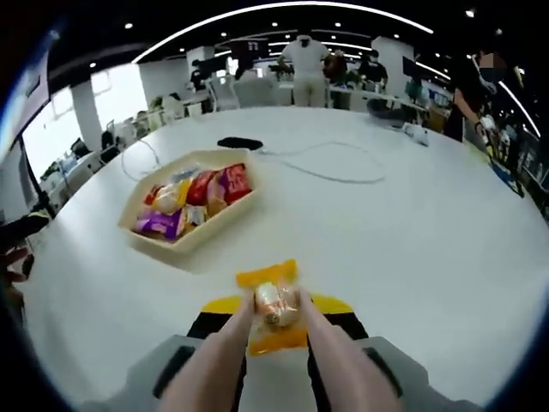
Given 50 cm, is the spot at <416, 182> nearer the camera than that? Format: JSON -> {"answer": true}
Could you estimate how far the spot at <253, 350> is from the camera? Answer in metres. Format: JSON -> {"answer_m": 0.100}
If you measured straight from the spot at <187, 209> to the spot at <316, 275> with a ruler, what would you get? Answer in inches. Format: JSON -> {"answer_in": 6.0}
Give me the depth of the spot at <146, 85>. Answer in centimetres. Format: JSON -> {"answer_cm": 316.9}
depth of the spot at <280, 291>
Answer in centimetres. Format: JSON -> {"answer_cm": 11.5}
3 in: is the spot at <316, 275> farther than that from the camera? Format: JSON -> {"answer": true}
